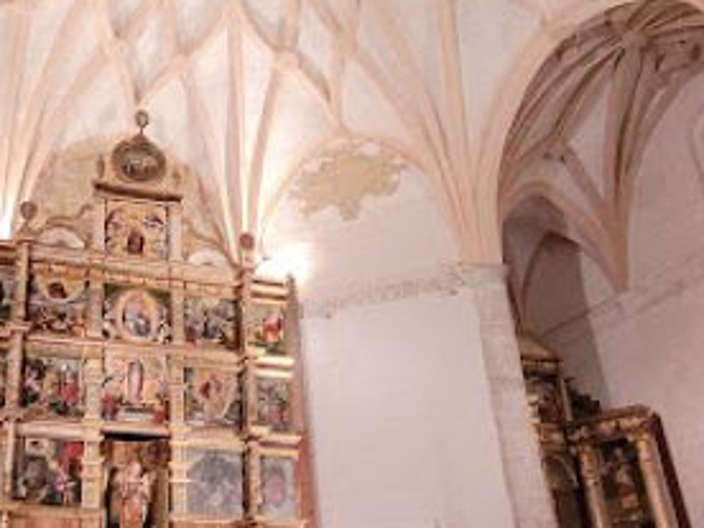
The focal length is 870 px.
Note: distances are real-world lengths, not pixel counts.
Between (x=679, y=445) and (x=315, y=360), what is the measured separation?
558 centimetres

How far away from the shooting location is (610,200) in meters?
16.0

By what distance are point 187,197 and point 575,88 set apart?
6813 millimetres

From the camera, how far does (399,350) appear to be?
546 inches

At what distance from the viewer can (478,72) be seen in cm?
1420

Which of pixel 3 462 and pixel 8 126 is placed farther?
pixel 8 126

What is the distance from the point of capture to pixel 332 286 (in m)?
14.6

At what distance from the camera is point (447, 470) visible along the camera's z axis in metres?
12.9

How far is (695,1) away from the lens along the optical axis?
10504 mm

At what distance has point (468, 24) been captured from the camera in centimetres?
1400

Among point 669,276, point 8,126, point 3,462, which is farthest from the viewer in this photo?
point 669,276

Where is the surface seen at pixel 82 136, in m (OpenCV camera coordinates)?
(-4.60, -2.15, 14.04)

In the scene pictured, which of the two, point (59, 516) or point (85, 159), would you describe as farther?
point (85, 159)

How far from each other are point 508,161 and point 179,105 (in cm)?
576

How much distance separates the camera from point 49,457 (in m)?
11.4

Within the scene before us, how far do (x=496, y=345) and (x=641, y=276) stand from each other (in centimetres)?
369

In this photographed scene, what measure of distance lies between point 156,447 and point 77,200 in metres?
4.26

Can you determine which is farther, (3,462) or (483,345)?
(483,345)

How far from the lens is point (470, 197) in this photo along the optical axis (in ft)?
47.1

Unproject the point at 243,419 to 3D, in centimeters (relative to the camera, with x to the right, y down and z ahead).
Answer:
(-173, 233, 1308)

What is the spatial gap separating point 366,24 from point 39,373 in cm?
756

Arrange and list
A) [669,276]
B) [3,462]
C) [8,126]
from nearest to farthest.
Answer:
[3,462]
[8,126]
[669,276]

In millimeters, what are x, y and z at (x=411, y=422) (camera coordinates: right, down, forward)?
(733, 2327, 13376)
